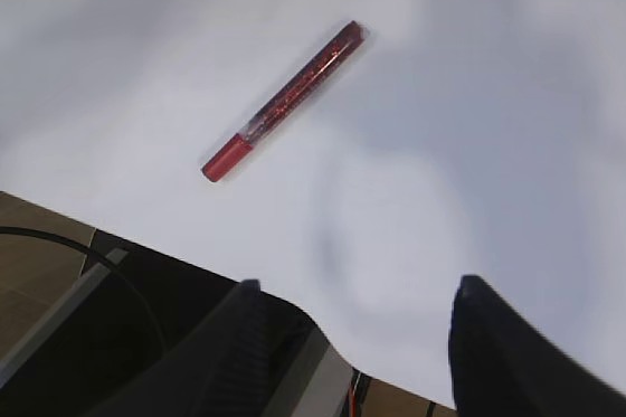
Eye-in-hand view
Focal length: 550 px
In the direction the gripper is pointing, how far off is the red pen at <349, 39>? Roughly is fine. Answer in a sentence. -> The red pen at <349, 39> lies ahead of the gripper tips, along the gripper axis, by 0.23 m.
